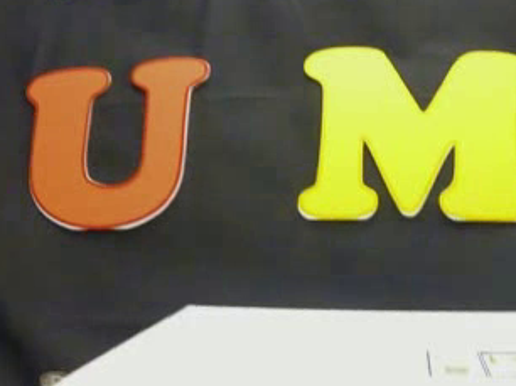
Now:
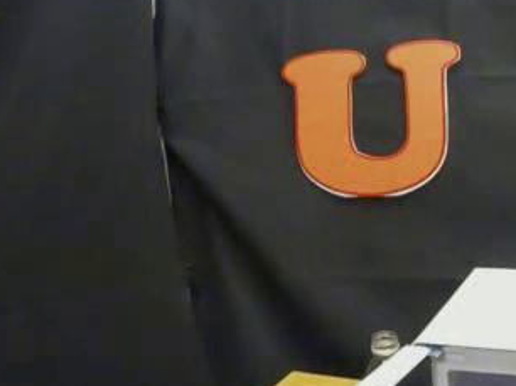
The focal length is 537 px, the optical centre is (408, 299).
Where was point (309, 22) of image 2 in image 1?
[66, 38]
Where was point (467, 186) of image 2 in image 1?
[206, 217]
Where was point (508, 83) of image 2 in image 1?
[257, 104]
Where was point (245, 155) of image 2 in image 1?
out of view
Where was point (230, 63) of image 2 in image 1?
out of view
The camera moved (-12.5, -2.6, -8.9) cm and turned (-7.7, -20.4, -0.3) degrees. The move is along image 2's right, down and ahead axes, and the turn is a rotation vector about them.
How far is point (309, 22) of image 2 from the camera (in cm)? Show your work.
Same point in image 1: (66, 38)
Lens distortion: too large to triangulate
Depth by eye ≈ 79.4 cm
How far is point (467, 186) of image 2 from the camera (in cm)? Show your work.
Same point in image 1: (206, 217)
Lens distortion: too large to triangulate
Depth by eye ≈ 81.8 cm
